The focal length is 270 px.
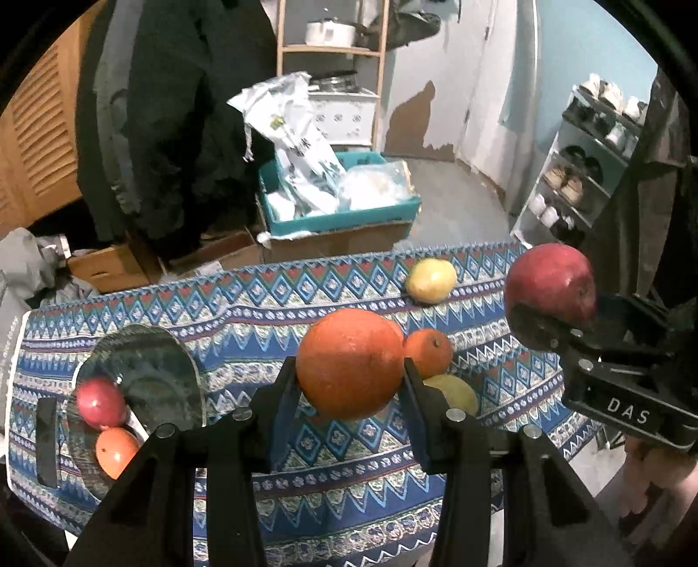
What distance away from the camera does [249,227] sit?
0.80 meters

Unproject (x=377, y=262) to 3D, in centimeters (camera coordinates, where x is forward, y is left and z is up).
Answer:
(40.5, -4.6, 4.8)

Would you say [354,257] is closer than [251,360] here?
No

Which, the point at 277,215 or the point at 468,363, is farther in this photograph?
the point at 277,215

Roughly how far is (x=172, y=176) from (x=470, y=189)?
1575 millimetres

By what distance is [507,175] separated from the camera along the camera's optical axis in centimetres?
139.8

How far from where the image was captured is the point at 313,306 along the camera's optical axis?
0.36 metres

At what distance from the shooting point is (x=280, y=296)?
1.175ft

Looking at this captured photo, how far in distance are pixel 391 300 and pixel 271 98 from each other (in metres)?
0.46

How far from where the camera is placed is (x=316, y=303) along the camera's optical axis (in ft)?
1.20

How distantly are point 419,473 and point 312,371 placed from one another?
24.2cm

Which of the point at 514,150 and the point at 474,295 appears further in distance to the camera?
the point at 514,150

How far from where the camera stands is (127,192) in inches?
16.39

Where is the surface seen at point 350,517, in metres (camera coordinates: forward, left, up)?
(0.198, -0.004, -0.224)

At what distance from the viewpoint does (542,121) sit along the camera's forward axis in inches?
37.03

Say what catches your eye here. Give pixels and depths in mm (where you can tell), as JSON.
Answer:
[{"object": "teal crate", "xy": [340, 218], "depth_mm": 538}, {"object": "patterned tablecloth", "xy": [262, 305], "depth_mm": 342}, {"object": "small orange fruit", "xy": [116, 452]}, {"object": "glass plate", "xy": [144, 380]}, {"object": "red fruit", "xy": [100, 401]}, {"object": "yellow pear", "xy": [431, 279], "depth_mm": 353}]

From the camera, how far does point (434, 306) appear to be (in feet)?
1.29

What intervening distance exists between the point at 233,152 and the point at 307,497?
0.63m
